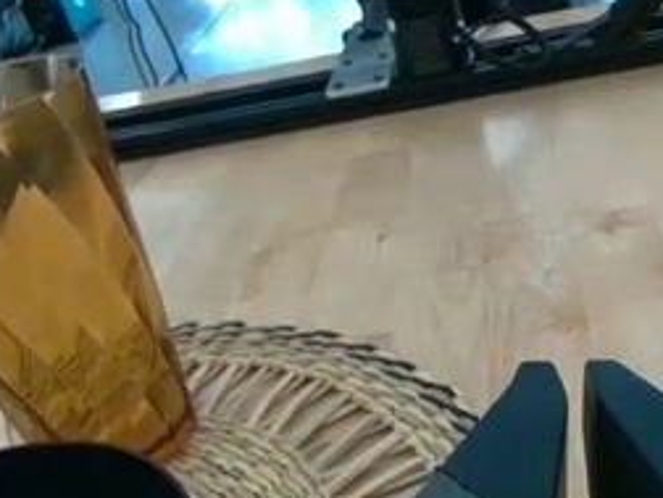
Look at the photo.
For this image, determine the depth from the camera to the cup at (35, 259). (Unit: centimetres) 31.7
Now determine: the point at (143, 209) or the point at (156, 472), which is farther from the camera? point at (143, 209)
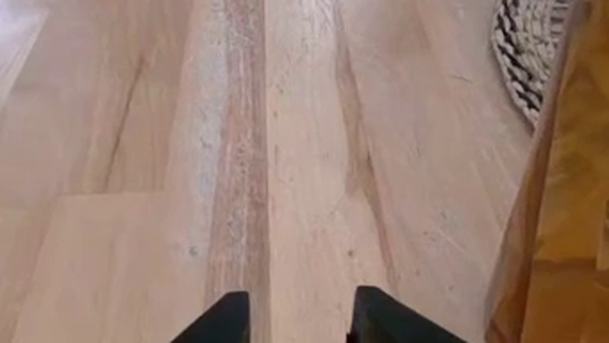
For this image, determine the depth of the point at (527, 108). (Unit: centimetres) 29.3
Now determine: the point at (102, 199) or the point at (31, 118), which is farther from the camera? point at (31, 118)
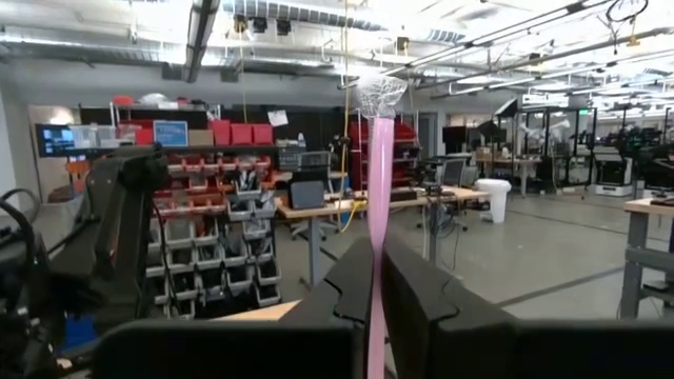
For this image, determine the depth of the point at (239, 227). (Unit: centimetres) 214.2
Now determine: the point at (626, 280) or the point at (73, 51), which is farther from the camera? point at (73, 51)
